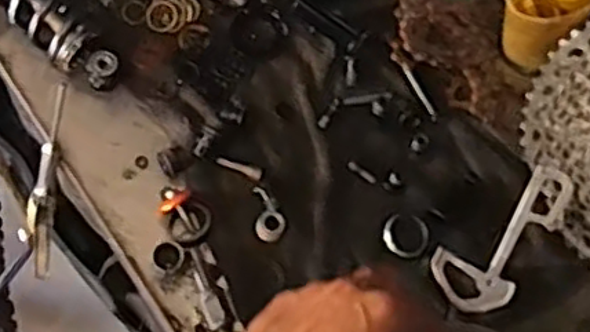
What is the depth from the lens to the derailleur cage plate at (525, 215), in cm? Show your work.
Opposite edges: (442, 293), (573, 185)
Real size across the view ≈ 12.7 cm
Size in the image = √((573 - 442)² + (293 - 185)²) = 170 px
Focal length ≈ 820 px
Depth = focal length × real size / size in the image = 820 × 12.7 / 170 = 61.3 cm
